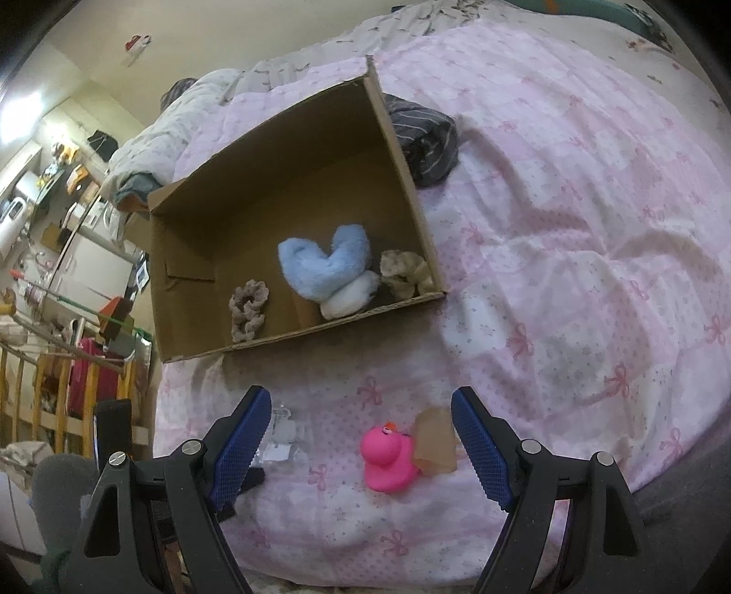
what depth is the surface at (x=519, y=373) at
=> 17.4cm
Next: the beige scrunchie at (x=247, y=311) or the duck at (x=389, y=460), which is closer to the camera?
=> the duck
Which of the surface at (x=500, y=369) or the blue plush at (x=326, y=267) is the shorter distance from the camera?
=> the surface at (x=500, y=369)
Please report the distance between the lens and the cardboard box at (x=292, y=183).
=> 29.8cm
